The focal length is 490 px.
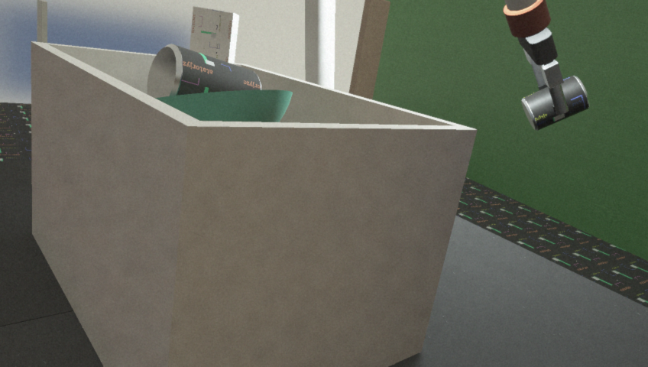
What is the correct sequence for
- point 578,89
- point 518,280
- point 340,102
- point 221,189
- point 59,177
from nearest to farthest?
point 221,189
point 59,177
point 340,102
point 518,280
point 578,89

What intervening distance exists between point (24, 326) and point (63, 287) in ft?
0.20

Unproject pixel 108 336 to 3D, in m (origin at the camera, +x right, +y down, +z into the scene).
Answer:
(-0.163, 0.116, 0.373)

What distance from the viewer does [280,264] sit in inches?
12.58

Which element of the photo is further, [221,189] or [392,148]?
[392,148]

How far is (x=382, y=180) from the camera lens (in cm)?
35.8

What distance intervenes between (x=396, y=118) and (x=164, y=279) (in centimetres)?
26.9

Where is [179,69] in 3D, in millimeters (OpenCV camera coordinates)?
(-147, -116, 503)

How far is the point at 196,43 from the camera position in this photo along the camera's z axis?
69.8cm

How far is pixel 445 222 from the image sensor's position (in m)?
0.43

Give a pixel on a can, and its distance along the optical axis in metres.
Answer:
[544,103], 0.984 metres

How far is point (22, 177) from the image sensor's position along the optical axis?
749 millimetres

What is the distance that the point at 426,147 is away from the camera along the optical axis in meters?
0.38

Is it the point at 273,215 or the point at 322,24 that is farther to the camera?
the point at 322,24

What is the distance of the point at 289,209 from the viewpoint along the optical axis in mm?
309

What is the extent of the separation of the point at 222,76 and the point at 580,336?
49.5 centimetres

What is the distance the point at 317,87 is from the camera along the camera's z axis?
0.55m

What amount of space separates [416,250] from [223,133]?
0.22 meters
